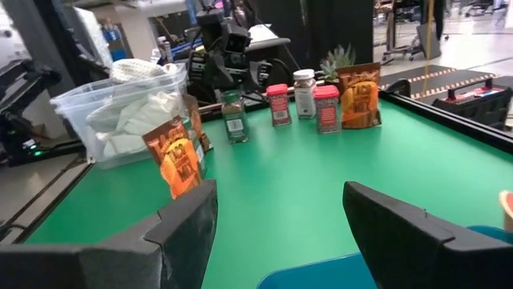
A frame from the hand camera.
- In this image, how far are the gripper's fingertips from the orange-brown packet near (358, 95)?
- ~44.0 cm.
